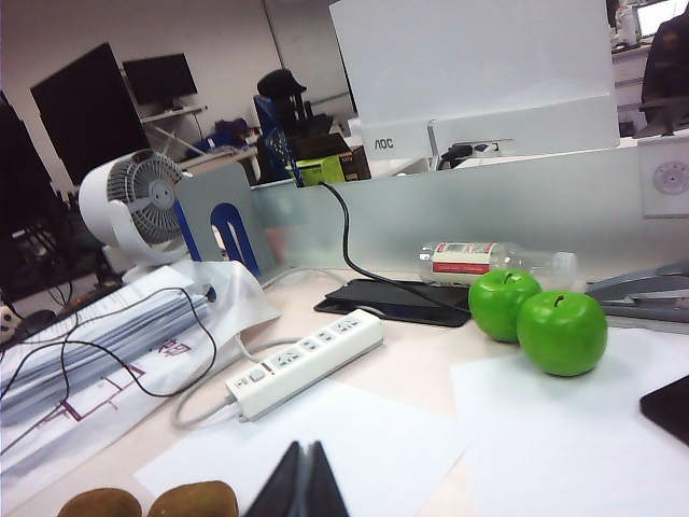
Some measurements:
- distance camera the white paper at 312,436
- Around 494mm
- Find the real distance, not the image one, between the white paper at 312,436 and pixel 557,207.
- Around 406mm
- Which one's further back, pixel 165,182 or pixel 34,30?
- Pixel 34,30
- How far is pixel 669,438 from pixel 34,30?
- Around 4409mm
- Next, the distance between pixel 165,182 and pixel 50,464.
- Around 634mm
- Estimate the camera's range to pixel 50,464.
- Around 572mm
